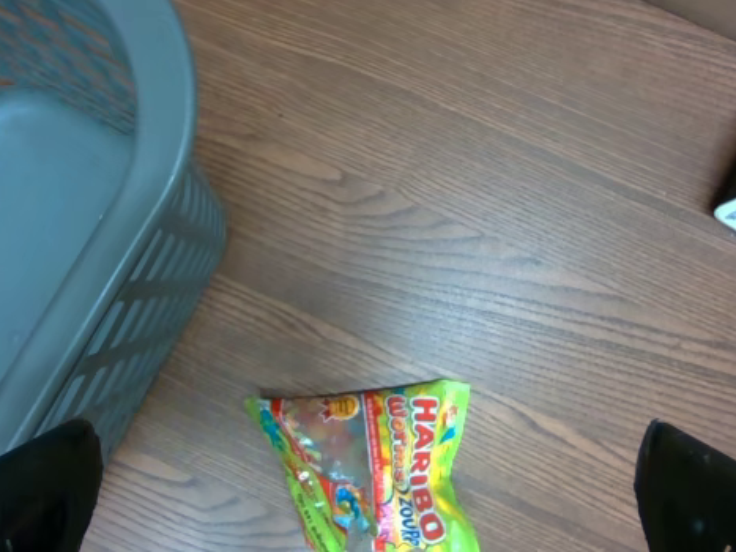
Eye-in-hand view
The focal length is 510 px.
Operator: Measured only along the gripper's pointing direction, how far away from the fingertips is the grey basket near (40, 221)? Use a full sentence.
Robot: Measured along the approach axis, the fingertips are short of the grey basket near (40, 221) by 33cm.
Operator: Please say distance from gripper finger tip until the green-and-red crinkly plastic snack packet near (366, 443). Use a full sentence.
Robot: The green-and-red crinkly plastic snack packet near (366, 443) is located 31cm from the end effector's fingertips.
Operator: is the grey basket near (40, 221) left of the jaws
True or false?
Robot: True
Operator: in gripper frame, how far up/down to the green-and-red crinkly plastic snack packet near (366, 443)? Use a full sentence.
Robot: The up/down move of the end effector in its own frame that lines it up with the green-and-red crinkly plastic snack packet near (366, 443) is 22cm down.
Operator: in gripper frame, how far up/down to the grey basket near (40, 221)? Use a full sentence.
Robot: The up/down offset of the grey basket near (40, 221) from the tool axis, in the gripper's frame, is 8cm down.
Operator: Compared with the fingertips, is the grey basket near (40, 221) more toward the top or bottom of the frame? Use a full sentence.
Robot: The grey basket near (40, 221) is nearer the top of the frame than the fingertips.
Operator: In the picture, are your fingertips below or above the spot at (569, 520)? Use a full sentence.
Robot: The fingertips appear above the spot at (569, 520) in the picture.
